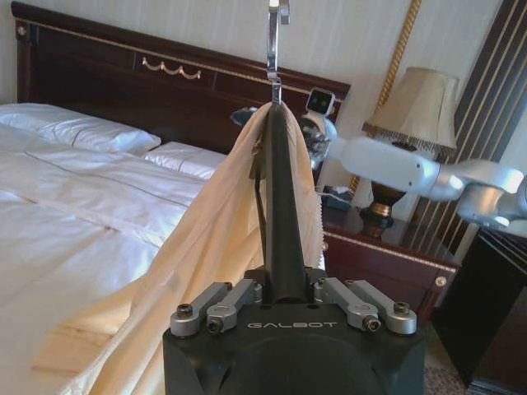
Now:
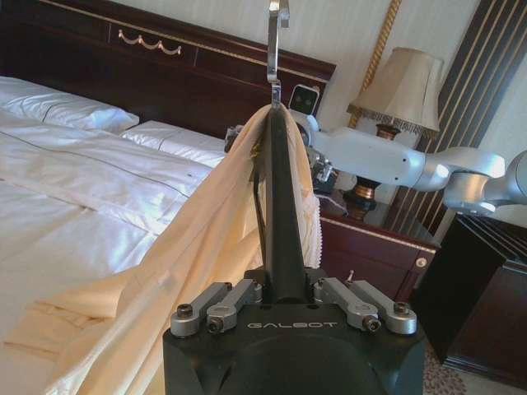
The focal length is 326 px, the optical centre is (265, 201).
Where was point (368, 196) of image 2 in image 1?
[385, 213]
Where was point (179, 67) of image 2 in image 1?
[199, 90]
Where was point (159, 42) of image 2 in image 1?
[180, 67]
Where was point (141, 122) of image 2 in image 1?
[162, 143]
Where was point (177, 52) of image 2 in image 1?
[197, 76]
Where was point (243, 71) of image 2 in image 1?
[259, 93]
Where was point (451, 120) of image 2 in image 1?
[468, 140]
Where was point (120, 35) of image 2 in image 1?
[144, 62]
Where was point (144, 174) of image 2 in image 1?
[164, 196]
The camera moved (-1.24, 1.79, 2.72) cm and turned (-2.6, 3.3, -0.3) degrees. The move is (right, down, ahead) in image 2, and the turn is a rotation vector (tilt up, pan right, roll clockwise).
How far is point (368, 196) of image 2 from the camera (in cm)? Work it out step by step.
Match in image 1: (385, 213)
Lens distortion: small
Without the rotation = (385, 213) rotated by (2.6, -3.3, 0.3) degrees = (364, 199)
Shift in x = 364 - 368 = -4 px, too small to triangulate
Depth ≈ 164.5 cm
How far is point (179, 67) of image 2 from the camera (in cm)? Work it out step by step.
Match in image 1: (199, 90)
Lens distortion: small
Without the rotation = (199, 90) rotated by (2.6, -3.3, 0.3) degrees = (179, 71)
Shift in y = 71 - 67 = 4 px, too small to triangulate
Depth ≈ 174.8 cm
